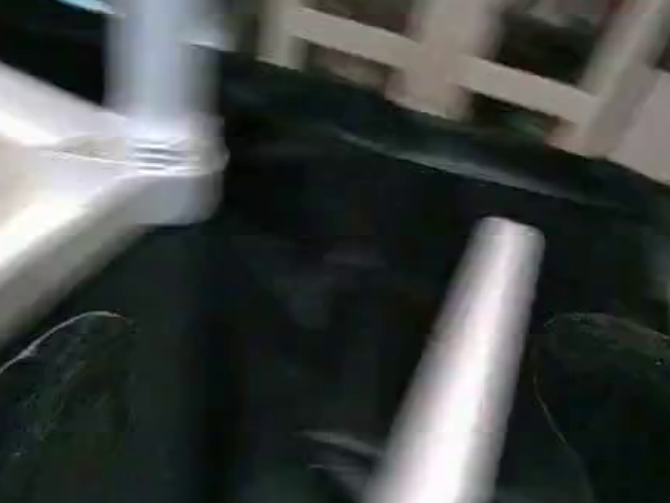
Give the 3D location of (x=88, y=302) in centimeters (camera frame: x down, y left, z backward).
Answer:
(2.4, 11.8, -28.0)

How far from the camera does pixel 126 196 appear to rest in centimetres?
31.0

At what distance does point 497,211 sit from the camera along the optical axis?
405 mm

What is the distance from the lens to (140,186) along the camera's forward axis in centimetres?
31.5

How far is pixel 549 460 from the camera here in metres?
0.265

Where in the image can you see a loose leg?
(452, 408)

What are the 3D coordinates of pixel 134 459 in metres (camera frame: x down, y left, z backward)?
(0.080, 0.078, -0.224)

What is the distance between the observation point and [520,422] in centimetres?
27.7

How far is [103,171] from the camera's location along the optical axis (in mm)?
307

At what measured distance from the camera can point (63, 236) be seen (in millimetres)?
274

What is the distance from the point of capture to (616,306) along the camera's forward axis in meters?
0.348

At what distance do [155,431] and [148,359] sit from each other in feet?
0.124
